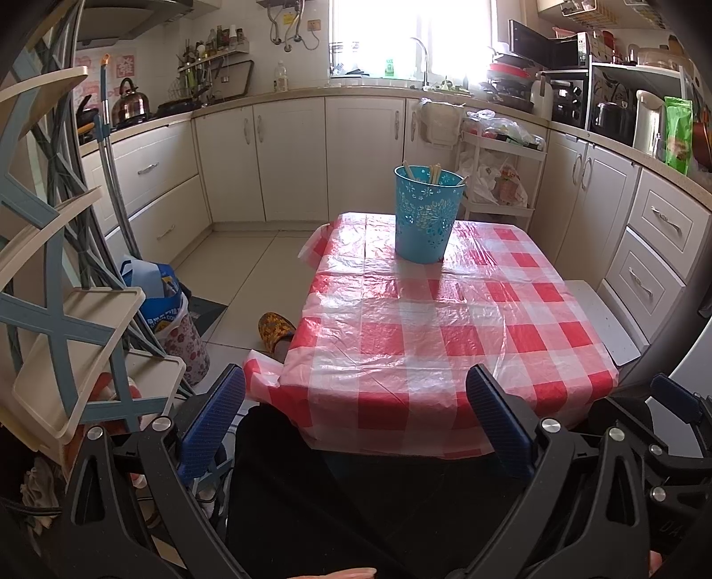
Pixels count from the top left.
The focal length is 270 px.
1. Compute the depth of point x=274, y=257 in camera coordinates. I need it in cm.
Around 131.1 centimeters.
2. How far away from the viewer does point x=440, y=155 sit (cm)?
Roughly 114.0 centimeters.
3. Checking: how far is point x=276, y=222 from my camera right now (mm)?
Somewhere near 1476 millimeters.
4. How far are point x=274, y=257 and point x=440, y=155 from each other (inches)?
About 37.1 inches, straight-line.
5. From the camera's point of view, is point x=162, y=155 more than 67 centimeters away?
Yes.
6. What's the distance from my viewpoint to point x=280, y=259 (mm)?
Roughly 1296 millimeters from the viewpoint.
